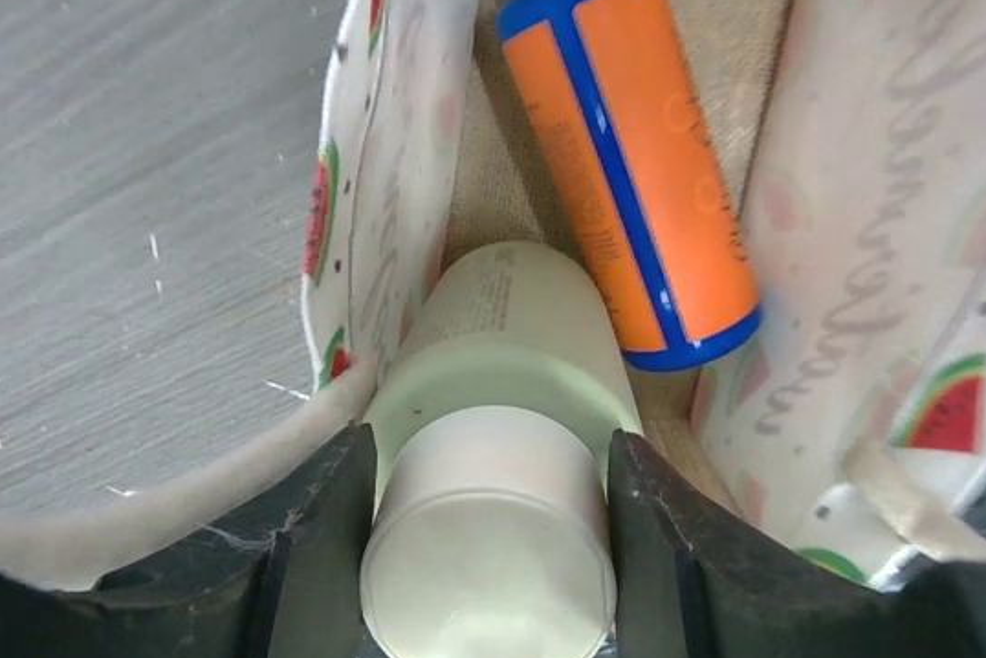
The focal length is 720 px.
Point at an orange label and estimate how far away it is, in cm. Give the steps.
Location: (534, 57)
Opposite edges: (524, 31), (643, 350)
Size in the image = sqrt((643 - 524)**2 + (350 - 31)**2) = 340 px
Real size ~ 11.3 cm
Depth = focal length * real size / size in the image = 720 * 11.3 / 340 = 23.9 cm
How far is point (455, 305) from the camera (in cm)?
18.7
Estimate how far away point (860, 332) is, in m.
0.21
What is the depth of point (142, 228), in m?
0.30
